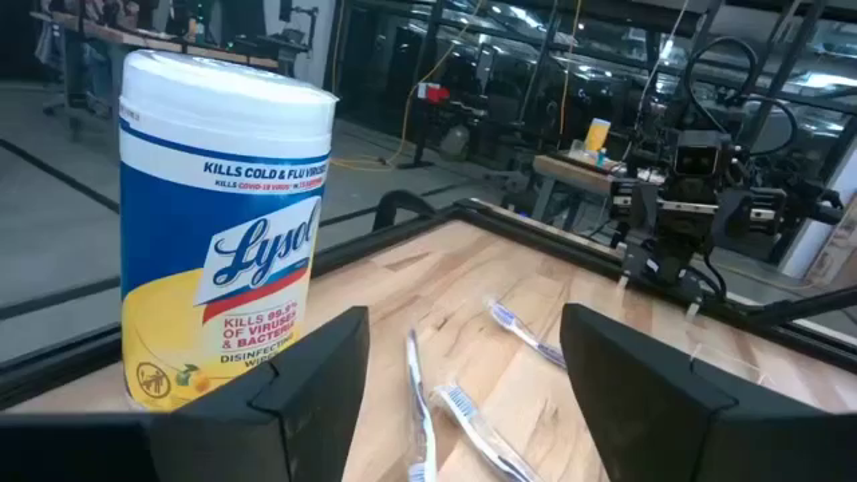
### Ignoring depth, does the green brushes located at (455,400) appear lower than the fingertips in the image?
Yes.

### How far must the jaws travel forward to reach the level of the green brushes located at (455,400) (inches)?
The approach-axis offset between the TCP and the green brushes located at (455,400) is 6.9 in.

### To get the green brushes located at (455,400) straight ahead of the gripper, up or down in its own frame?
For pointing at the green brushes located at (455,400), the required vertical shift in the gripper's own frame is down.

